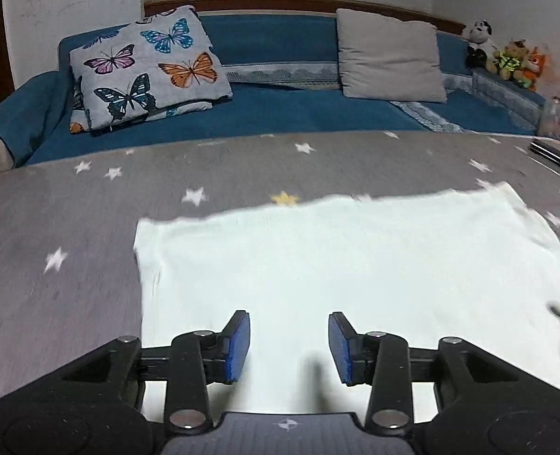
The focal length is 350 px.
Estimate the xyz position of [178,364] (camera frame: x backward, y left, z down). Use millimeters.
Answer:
(-82, 26, 35)

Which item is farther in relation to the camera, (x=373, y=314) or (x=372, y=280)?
(x=372, y=280)

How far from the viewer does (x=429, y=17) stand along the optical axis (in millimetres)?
1932

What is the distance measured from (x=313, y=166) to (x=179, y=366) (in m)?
0.306

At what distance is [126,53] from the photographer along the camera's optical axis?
1188mm

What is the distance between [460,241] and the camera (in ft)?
0.915

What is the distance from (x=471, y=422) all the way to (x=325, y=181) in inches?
11.93

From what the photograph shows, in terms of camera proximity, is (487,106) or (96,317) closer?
(96,317)

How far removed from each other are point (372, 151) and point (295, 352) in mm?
282

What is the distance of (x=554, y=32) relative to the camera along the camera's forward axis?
3.910 ft

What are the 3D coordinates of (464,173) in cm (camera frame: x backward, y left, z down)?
(-37.9, -22.7, -6.8)

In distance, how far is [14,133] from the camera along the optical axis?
90.8 centimetres

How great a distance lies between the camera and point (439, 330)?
0.683ft

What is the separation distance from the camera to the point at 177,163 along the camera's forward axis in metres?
0.359

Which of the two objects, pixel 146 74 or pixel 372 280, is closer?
pixel 372 280

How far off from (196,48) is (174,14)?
0.705 ft

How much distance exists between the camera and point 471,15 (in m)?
1.777

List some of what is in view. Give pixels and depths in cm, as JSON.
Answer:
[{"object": "white garment", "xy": [357, 262], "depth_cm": 25.8}, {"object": "butterfly pillow", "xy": [147, 66], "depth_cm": 120.7}, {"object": "blue sofa", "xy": [287, 112], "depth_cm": 134.3}, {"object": "grey cushion", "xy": [390, 56], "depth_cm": 152.5}, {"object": "grey star-print table cover", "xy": [54, 210], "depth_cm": 29.1}]
